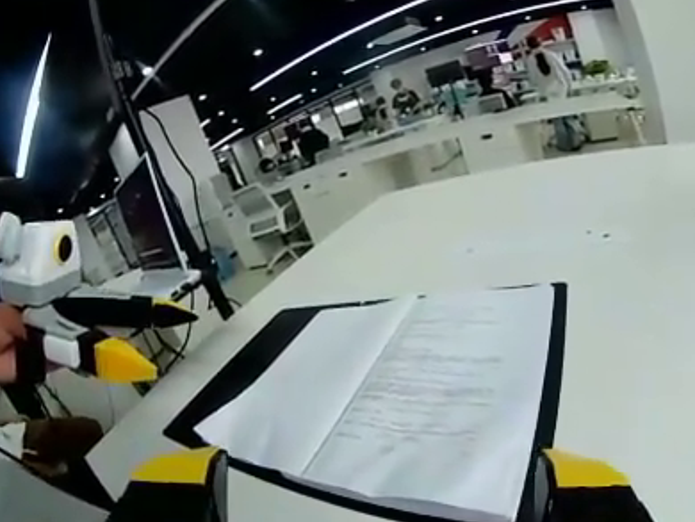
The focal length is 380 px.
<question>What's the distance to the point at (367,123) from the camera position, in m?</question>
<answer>5.558 m</answer>
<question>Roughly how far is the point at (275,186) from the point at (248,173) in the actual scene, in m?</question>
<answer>2.140 m</answer>
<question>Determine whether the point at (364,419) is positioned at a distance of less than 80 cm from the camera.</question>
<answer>yes</answer>
